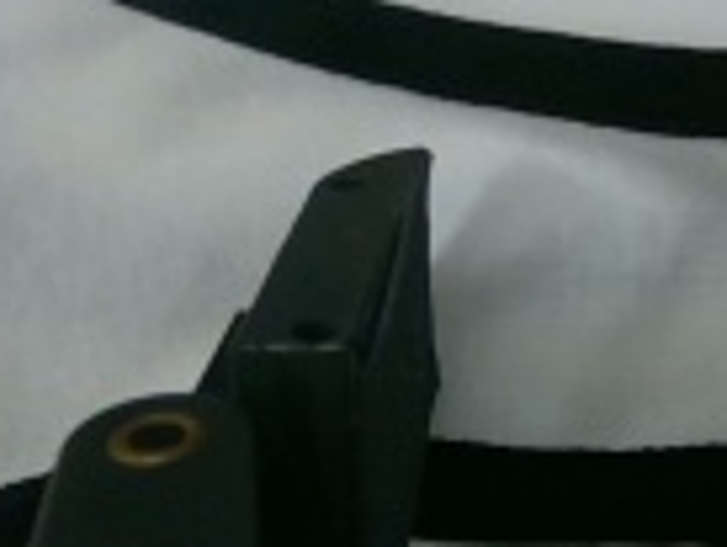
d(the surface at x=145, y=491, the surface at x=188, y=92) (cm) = 7.5
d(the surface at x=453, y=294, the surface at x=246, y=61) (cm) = 3.7
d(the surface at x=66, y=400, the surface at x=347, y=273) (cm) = 5.6
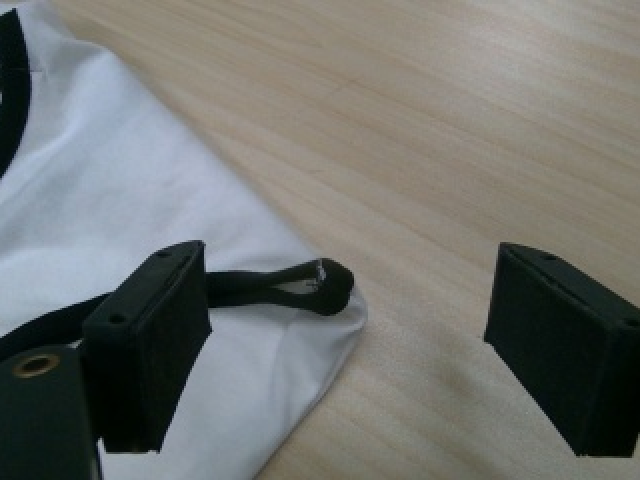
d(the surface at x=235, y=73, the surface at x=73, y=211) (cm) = 8.8
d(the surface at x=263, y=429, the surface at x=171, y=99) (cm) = 13.8
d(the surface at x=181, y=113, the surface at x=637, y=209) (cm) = 17.6
